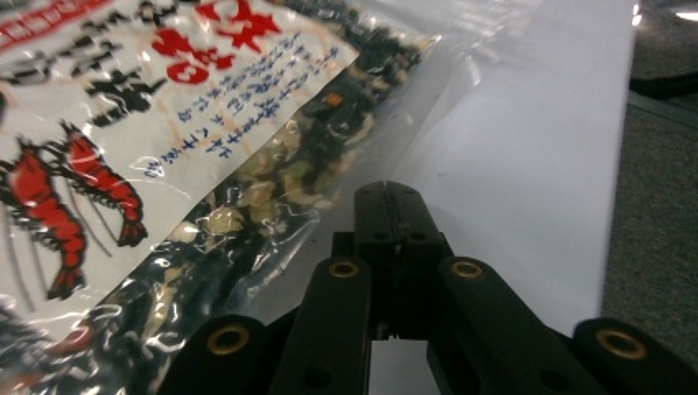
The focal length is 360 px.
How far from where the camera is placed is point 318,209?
4.43 inches

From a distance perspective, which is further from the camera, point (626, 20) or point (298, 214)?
point (626, 20)

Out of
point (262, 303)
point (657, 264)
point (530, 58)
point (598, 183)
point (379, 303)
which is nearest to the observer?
point (379, 303)

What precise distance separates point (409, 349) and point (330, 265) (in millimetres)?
29

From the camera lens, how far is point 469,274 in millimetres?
73

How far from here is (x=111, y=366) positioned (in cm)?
9.5

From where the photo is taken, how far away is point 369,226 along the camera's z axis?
0.277 feet

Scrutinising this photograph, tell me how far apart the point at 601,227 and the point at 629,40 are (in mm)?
99

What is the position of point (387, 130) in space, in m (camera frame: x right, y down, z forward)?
(0.015, -0.025, 0.132)

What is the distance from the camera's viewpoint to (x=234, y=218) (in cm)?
11.3

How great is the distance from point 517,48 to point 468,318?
5.46 inches

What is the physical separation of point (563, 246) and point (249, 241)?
10.2 centimetres

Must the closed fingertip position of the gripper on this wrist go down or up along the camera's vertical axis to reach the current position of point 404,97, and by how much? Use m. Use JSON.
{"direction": "up", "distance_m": 0.047}

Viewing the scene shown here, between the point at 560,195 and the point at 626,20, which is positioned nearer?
the point at 560,195

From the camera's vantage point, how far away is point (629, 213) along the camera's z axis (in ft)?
2.680

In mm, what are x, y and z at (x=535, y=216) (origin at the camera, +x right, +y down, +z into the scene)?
(64, 6, 121)

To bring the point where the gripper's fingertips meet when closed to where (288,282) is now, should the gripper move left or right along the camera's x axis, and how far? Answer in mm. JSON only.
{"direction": "left", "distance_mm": 27}

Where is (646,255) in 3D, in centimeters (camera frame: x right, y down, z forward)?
(65.3, 12.7, 77.5)

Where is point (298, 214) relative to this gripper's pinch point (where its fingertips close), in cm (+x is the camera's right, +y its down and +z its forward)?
(-2.5, -0.3, 0.4)

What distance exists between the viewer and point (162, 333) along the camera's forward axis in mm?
99

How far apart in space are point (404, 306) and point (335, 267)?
0.019 meters

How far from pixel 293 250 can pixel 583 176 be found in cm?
10.6

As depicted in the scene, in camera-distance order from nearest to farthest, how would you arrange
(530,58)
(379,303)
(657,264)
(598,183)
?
(379,303) < (598,183) < (530,58) < (657,264)

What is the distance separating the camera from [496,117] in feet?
0.455

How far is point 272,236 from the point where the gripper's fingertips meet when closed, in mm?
33

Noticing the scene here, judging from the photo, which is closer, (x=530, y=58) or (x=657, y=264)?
(x=530, y=58)

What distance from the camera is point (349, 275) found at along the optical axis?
0.238 feet
